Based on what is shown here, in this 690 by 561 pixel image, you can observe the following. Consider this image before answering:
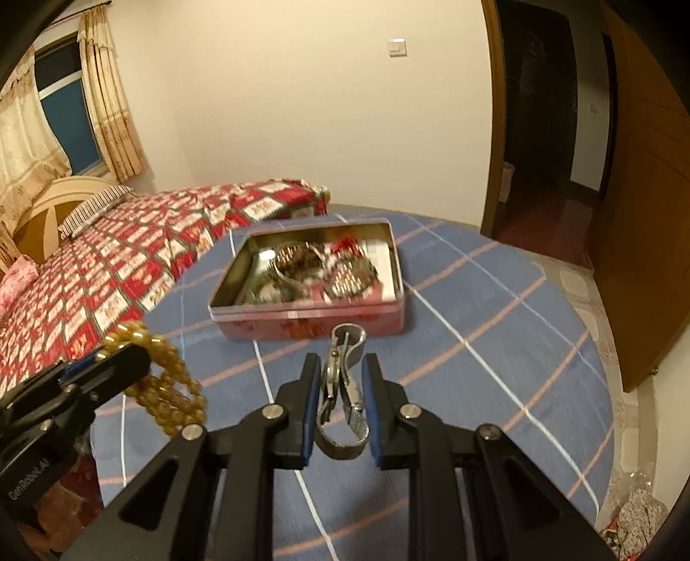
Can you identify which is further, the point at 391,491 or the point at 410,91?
the point at 410,91

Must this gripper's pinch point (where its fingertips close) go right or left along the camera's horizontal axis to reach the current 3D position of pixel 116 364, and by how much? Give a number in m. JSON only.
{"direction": "left", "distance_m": 0.106}

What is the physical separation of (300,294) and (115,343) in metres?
0.224

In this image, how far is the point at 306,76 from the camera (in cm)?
108.7

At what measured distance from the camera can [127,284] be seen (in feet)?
1.308

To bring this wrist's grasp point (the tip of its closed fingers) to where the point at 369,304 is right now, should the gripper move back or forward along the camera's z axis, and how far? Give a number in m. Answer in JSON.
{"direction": "forward", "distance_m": 0.100}

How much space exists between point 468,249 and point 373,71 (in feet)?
3.992

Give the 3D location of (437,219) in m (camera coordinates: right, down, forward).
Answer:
(0.576, -0.433, 1.392)

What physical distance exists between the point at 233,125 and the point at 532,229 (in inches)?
86.75

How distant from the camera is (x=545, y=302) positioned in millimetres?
233

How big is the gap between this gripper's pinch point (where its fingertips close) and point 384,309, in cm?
11.1

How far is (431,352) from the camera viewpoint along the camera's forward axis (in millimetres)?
231

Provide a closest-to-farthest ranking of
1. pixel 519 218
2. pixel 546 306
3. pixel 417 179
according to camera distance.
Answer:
pixel 546 306, pixel 417 179, pixel 519 218

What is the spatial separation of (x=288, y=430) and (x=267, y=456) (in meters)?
0.013

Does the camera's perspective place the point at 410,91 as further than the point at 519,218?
No

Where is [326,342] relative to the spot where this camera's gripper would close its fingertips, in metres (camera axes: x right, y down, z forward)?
(-0.011, 0.011, 0.131)

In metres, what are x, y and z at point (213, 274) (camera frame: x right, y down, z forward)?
(-0.185, -0.030, 0.365)

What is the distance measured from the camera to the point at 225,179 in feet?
6.195

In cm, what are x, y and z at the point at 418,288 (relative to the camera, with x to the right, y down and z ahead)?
(9.4, -0.8, 29.5)

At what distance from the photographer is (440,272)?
0.996 ft

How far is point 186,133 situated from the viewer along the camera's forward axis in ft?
5.547

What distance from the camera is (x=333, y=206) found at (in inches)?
64.51

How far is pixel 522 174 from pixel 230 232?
2804 mm

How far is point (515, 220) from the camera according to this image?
4.917ft

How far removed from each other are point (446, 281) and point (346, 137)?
130.8 cm

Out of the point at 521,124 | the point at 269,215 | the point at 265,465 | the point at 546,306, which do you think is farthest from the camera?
the point at 521,124

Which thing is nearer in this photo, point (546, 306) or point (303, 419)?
point (303, 419)
